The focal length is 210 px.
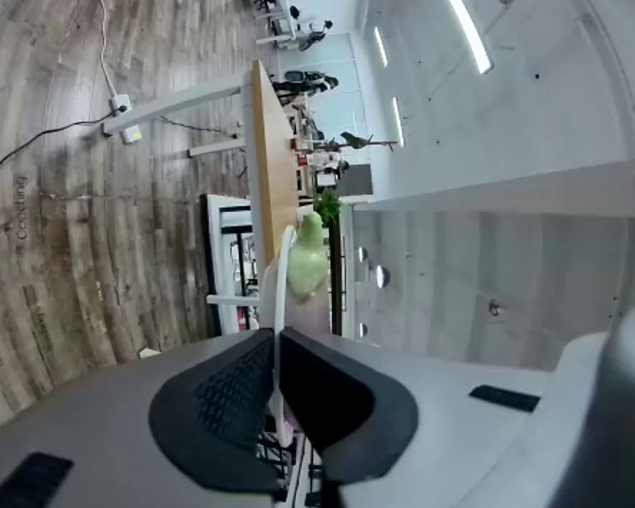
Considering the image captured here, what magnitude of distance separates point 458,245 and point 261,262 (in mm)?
4444

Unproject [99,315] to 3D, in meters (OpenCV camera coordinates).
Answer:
(-0.825, 0.276, 0.577)

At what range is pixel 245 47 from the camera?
216.7 cm

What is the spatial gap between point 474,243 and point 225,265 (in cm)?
398.7

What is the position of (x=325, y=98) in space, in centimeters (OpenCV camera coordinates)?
(35.5, -412.4, 493.5)

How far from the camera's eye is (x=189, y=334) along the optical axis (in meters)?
1.195

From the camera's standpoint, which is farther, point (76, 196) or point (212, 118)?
point (212, 118)

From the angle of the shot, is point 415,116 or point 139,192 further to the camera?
point 415,116

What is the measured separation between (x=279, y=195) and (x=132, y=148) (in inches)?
30.62

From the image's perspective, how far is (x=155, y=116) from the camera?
0.533 metres

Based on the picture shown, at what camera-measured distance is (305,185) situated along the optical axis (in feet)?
7.337

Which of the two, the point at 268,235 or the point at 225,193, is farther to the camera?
the point at 225,193

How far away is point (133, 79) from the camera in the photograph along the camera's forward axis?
0.610 m

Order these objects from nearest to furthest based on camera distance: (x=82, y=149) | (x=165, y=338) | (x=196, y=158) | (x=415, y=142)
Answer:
(x=82, y=149)
(x=165, y=338)
(x=196, y=158)
(x=415, y=142)

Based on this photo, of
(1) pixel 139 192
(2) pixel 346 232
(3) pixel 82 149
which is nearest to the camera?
(3) pixel 82 149

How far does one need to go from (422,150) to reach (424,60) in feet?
6.937

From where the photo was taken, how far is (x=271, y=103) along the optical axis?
61.1 centimetres

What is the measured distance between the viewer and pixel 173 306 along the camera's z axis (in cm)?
105.6

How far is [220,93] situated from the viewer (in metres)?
0.513

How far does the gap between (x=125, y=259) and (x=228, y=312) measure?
0.985 metres

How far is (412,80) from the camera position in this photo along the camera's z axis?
170.24 inches

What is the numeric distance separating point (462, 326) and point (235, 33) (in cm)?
603.2

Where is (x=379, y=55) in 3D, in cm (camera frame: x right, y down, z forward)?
(197.9, -532.4, 451.7)
